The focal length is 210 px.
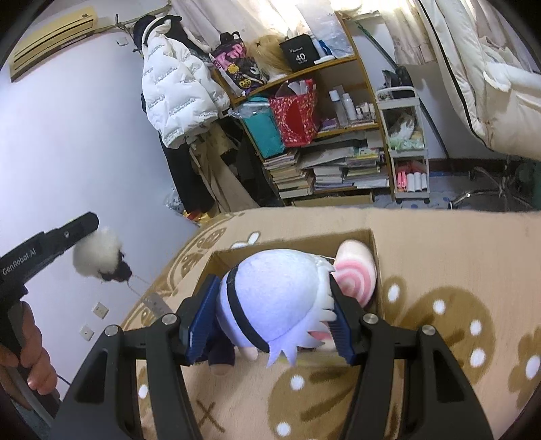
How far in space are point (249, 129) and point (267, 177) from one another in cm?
33.2

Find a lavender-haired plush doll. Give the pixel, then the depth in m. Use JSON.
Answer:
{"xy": [274, 294], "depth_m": 0.089}

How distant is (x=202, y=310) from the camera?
8.6cm

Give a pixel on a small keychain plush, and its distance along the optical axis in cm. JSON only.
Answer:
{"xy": [98, 259], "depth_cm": 13.6}

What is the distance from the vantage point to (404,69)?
52.6 centimetres

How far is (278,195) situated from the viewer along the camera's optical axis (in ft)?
4.27

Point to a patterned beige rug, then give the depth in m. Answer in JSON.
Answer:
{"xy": [440, 243], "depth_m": 0.273}

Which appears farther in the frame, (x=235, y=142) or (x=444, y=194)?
(x=235, y=142)

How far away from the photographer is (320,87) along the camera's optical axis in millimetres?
871

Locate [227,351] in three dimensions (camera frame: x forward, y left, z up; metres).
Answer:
(0.100, 0.024, -0.071)

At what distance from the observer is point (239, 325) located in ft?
0.30

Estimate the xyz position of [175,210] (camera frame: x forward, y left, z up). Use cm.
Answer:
(125.7, 61.2, 9.5)

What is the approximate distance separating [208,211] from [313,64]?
40.27 inches

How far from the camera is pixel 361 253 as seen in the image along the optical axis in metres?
0.21

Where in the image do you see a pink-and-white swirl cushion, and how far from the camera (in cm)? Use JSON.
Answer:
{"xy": [354, 270], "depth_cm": 20.0}

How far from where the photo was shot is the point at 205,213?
1.29 metres

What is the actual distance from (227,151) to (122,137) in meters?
0.72

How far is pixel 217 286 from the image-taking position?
108 millimetres

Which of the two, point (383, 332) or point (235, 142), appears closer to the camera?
point (383, 332)

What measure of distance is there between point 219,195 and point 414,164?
1.16 m

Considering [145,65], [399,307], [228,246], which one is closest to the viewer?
[399,307]

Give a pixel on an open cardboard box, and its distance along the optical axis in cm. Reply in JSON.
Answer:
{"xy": [370, 236], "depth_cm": 22.9}
